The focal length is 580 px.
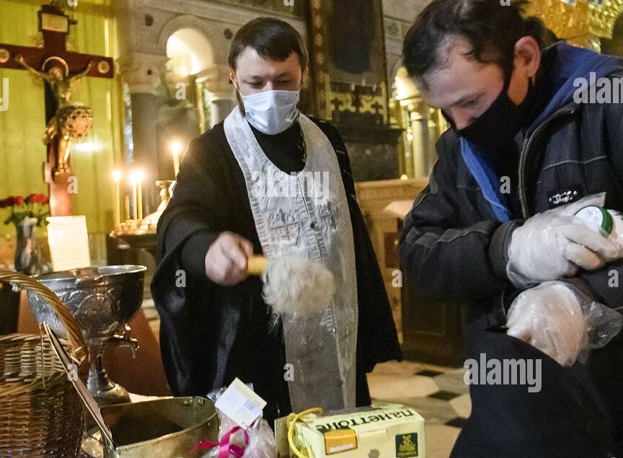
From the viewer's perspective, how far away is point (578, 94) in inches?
38.7

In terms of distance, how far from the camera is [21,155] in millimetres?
6988

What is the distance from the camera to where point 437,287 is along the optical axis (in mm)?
1097

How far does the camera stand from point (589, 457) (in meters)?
0.76

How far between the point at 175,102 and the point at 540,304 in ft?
26.6

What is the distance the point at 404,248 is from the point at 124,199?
598cm

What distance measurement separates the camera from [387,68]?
786cm

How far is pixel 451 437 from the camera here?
311 cm

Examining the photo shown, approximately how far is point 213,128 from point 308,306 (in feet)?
1.97

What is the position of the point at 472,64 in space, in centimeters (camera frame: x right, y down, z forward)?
(27, -28, 99)

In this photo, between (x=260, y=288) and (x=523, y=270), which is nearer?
(x=523, y=270)

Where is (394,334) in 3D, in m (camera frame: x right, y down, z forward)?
(0.22, 0.28, 1.55)

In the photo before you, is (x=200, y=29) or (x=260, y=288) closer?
(x=260, y=288)

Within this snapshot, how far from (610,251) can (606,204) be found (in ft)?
0.59

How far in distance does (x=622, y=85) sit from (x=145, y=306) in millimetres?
4802

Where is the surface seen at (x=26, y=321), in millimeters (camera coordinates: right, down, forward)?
(-1142, 369, 2283)

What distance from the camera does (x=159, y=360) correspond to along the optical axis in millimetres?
2225

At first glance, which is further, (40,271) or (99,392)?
(40,271)

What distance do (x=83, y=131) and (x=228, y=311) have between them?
120 inches

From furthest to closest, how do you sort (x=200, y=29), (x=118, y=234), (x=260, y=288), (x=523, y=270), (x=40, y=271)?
(x=200, y=29), (x=118, y=234), (x=40, y=271), (x=260, y=288), (x=523, y=270)

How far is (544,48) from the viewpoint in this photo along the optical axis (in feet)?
3.61

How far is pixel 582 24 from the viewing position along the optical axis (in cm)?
750

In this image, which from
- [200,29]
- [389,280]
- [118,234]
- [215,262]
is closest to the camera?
[215,262]
